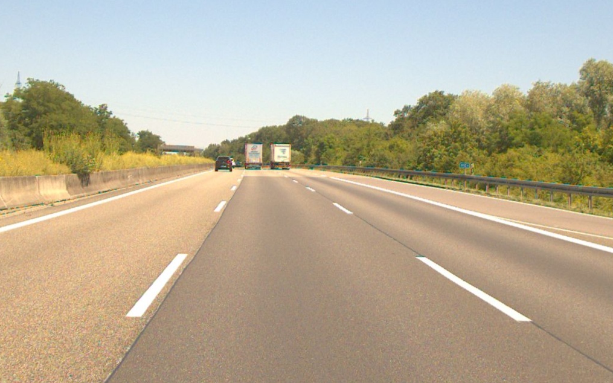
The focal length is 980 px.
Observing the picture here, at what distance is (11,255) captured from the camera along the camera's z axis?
1456 centimetres

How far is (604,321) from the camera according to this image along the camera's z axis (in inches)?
366

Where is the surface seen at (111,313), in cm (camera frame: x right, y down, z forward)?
(-188, 112, 943)

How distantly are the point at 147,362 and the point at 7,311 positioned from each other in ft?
9.04

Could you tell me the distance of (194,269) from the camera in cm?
1313

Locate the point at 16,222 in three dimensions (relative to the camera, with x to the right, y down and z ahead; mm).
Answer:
(-6566, 651, 21968)

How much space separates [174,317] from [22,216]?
1579cm

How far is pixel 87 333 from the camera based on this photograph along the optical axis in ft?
27.5

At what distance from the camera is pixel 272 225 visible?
2178 cm

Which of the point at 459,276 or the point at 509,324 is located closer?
the point at 509,324

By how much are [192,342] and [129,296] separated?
253 cm

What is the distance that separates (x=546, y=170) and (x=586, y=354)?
130 feet

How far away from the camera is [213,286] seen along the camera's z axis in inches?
452

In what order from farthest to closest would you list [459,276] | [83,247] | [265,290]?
[83,247]
[459,276]
[265,290]

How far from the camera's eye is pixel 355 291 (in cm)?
1123

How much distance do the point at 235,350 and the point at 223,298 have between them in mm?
2749

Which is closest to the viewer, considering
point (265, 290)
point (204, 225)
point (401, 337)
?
point (401, 337)

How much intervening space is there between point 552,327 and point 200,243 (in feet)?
29.7

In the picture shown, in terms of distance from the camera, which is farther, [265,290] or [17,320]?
[265,290]

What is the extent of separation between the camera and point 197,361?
23.9 ft

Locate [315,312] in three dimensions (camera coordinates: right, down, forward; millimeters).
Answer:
(85, 1128, 9590)

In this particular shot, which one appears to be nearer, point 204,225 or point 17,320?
point 17,320

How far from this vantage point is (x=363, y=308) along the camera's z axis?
994 centimetres
